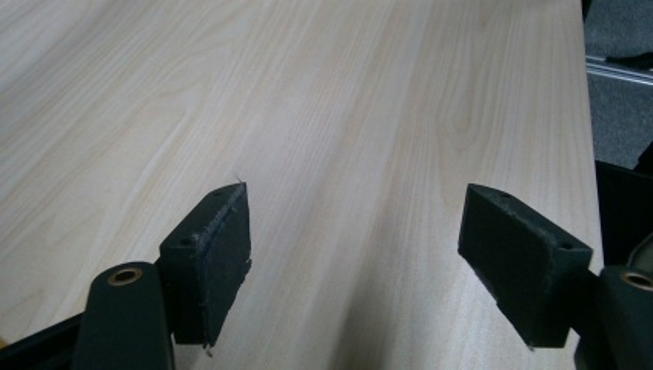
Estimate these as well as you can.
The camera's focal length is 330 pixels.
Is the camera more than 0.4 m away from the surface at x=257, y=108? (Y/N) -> N
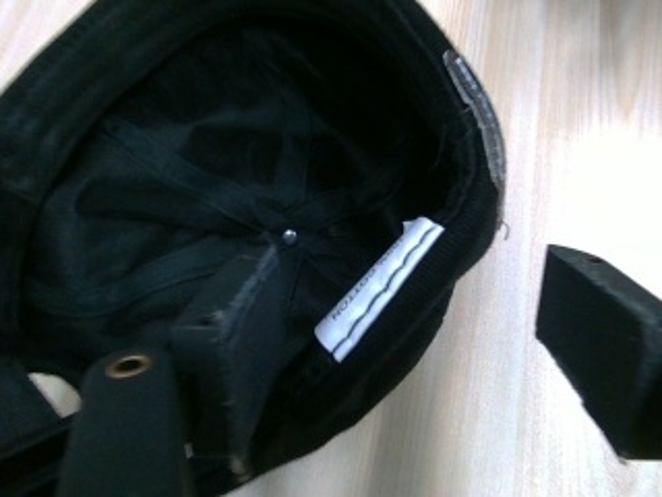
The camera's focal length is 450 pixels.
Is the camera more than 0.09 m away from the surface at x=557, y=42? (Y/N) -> Y
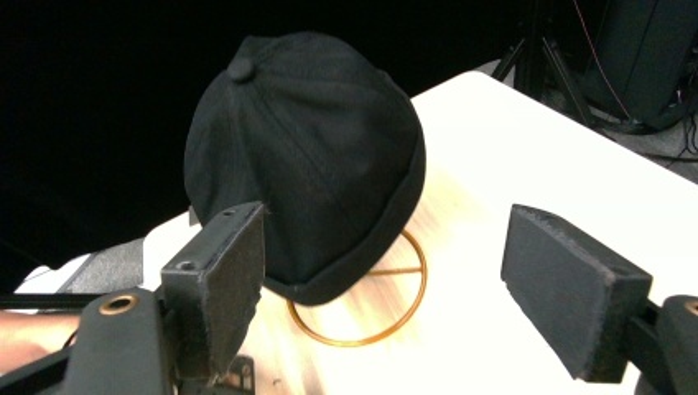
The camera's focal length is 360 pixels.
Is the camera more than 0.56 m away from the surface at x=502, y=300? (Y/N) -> N
